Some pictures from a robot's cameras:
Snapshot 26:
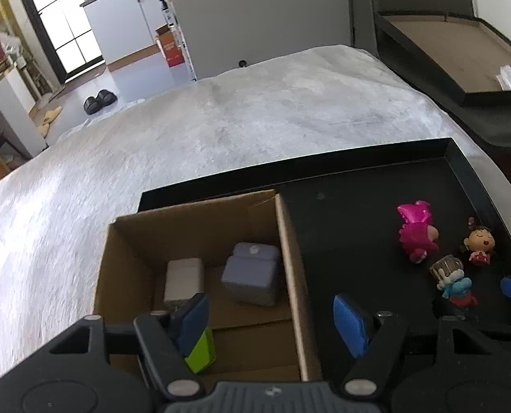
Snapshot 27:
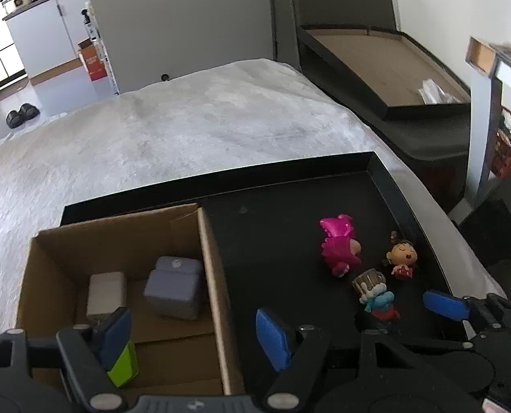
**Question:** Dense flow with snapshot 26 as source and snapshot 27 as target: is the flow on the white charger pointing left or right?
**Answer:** left

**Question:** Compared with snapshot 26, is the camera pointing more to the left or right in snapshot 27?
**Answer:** right

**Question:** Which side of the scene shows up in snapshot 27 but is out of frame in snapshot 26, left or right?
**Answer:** right

